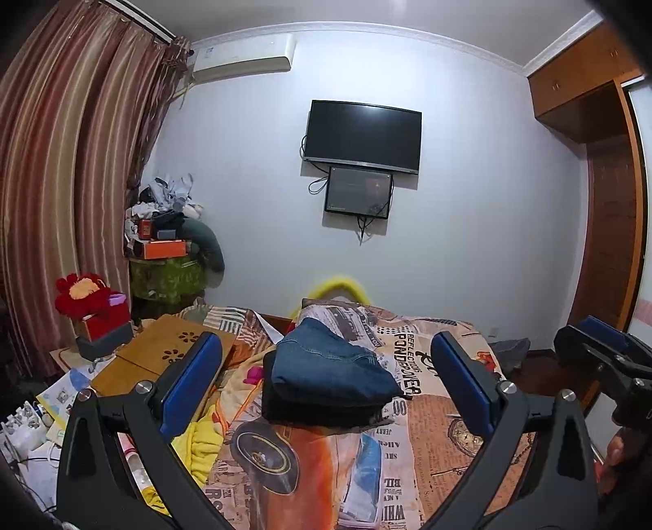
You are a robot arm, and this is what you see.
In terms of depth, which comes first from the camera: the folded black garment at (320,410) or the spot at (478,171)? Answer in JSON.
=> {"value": "folded black garment at (320,410)"}
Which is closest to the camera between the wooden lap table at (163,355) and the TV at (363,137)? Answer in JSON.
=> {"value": "wooden lap table"}
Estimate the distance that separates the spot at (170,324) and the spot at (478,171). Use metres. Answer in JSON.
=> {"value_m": 1.97}
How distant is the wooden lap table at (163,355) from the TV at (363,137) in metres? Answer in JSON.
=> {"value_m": 1.54}
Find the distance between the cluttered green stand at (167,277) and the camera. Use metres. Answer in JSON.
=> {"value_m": 1.31}
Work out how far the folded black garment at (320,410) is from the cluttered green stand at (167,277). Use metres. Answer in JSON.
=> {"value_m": 1.31}
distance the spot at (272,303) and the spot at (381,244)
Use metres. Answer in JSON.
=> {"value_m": 0.87}
